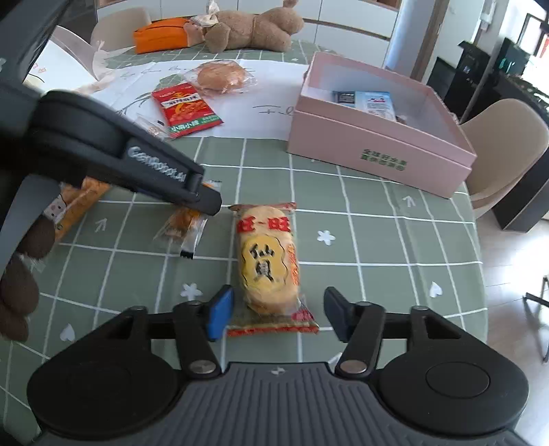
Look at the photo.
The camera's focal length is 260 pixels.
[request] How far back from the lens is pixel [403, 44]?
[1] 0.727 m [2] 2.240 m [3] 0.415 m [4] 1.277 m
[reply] [2]
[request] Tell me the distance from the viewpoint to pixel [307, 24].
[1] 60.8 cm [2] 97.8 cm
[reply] [2]
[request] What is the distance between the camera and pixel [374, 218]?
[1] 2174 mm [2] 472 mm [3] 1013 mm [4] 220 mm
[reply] [4]
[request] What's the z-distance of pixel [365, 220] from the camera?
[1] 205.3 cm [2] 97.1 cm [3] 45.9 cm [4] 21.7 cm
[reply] [4]
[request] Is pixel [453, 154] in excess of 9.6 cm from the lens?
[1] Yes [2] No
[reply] [1]
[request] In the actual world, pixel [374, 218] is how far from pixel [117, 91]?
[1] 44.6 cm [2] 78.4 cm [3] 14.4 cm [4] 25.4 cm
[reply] [1]
